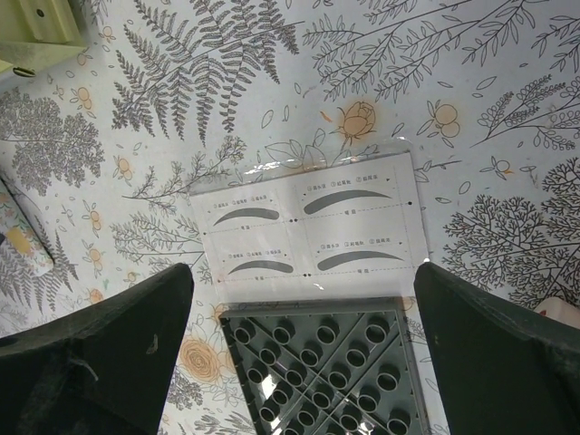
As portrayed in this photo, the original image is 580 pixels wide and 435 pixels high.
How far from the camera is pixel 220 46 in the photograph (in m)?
0.234

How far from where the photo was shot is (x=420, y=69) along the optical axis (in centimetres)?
18.8

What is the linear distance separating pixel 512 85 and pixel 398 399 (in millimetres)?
185

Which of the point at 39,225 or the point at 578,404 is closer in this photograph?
the point at 578,404

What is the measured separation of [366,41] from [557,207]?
0.402ft

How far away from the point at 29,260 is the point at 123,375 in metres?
0.350

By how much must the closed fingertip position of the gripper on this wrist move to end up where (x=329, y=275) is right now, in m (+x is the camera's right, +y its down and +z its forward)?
(0.019, 0.015, 0.091)

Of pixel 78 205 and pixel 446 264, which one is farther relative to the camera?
pixel 78 205

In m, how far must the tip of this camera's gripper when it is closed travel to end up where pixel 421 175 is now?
0.092

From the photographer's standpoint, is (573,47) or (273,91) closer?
(573,47)

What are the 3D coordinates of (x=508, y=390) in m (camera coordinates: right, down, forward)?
(0.046, 0.036, 0.079)

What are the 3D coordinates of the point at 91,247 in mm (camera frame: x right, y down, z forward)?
(-170, 26, 340)

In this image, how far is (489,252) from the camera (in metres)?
0.196

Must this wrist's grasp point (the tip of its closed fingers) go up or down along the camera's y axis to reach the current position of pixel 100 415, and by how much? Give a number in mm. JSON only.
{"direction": "down", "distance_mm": 22}

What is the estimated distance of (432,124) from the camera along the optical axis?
19.2cm

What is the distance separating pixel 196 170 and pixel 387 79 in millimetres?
138

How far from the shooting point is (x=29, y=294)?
0.407 meters

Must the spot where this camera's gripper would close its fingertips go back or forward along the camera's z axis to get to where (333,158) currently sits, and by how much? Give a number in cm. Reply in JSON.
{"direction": "forward", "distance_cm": 7.2}

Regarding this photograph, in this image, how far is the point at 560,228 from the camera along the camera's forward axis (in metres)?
0.179

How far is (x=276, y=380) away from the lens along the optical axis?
0.912ft

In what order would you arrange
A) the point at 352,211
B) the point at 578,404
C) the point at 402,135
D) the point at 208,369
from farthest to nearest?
the point at 208,369
the point at 352,211
the point at 402,135
the point at 578,404

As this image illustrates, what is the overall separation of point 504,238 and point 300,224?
11.2cm

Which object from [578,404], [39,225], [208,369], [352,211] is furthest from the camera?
[39,225]

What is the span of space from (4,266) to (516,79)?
478 mm

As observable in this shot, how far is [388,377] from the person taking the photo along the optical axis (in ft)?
0.760

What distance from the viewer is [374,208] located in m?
0.217

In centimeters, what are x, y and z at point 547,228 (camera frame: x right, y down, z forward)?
(12.3, 0.5, 18.1)
